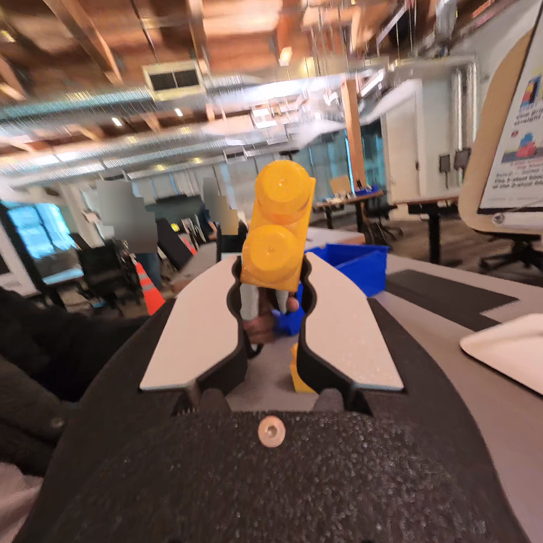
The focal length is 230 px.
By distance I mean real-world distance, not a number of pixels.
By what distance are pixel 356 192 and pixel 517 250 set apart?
2.070 metres

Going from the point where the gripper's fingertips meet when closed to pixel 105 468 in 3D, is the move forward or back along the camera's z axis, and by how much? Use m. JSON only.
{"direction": "back", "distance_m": 0.100}

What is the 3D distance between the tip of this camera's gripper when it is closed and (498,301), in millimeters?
475

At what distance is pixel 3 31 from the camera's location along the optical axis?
7.870ft

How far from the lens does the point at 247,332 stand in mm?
287

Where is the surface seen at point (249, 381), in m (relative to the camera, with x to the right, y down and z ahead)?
(-0.034, 0.165, 0.343)

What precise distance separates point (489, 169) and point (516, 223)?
9.6cm

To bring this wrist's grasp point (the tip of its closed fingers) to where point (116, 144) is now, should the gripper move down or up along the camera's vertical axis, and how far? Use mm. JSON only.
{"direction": "up", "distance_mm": 2550}

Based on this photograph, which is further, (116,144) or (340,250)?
(116,144)

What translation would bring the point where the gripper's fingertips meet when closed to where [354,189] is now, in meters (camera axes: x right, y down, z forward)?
(1.605, -1.574, 4.245)

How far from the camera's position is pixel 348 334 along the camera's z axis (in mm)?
77

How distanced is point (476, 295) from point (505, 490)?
0.357m

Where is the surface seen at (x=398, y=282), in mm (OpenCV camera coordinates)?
(311, 27, 558)

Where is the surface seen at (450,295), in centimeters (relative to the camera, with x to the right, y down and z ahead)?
(35.3, 4.7, 45.1)

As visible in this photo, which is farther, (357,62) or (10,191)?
(10,191)

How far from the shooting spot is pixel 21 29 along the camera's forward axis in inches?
98.42

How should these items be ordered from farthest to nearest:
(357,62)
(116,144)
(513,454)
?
(116,144)
(357,62)
(513,454)

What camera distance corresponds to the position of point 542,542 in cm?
14.5

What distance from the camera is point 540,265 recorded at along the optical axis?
1666 mm

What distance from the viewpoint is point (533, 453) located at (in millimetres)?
188

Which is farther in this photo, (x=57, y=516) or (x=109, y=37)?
(x=109, y=37)

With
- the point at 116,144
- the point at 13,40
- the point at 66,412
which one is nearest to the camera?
the point at 66,412

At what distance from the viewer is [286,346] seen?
1.333 feet

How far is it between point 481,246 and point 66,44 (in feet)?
18.203

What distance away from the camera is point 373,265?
0.492 metres

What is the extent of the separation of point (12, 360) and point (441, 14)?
4.772 meters

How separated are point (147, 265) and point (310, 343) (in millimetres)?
3521
